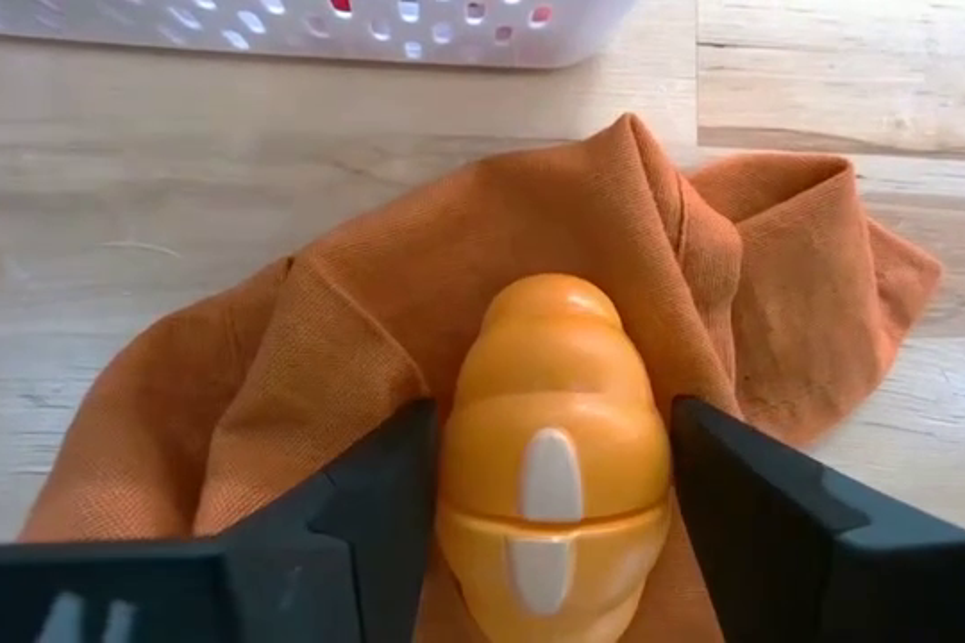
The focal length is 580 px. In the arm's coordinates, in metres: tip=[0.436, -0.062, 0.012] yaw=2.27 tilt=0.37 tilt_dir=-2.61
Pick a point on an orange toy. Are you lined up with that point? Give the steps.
Orange toy: pixel (553, 511)
Going straight down, the gripper lands at: (563, 420)
Error right in the picture: about -0.005 m
Error up in the picture: about -0.010 m
Picture right, in the arm's axes = (cos(yaw), sin(yaw)) = (cos(2.27), sin(2.27)) = (-0.644, 0.765)
Picture up, in the arm's axes = (-sin(yaw), cos(yaw)) = (-0.765, -0.644)
Move = error right * picture right + error up * picture up = -0.005 * (-0.644, 0.765) + (-0.010) * (-0.765, -0.644) = (0.011, 0.003) m
New position = tip + move = (0.436, -0.062) + (0.011, 0.003) = (0.447, -0.059) m
Distance to move = sqrt(0.011^2 + 0.003^2) = 0.011 m
Lined up (within 0.02 m)? 0.011 < 0.02, so yes
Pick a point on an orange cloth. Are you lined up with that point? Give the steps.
Orange cloth: pixel (767, 288)
Going straight down, the gripper lands at: (563, 420)
Error right in the picture: about 0.045 m
Error up in the picture: about 0.025 m
Picture right, in the arm's axes = (cos(yaw), sin(yaw)) = (cos(2.27), sin(2.27)) = (-0.644, 0.765)
Picture up, in the arm's axes = (-sin(yaw), cos(yaw)) = (-0.765, -0.644)
Move = error right * picture right + error up * picture up = 0.045 * (-0.644, 0.765) + 0.025 * (-0.765, -0.644) = (-0.048, 0.018) m
New position = tip + move = (0.436, -0.062) + (-0.048, 0.018) = (0.388, -0.044) m
Distance to move = sqrt((-0.048)^2 + 0.018^2) = 0.051 m
Lined up (within 0.02 m)? 0.051 >= 0.02, so no
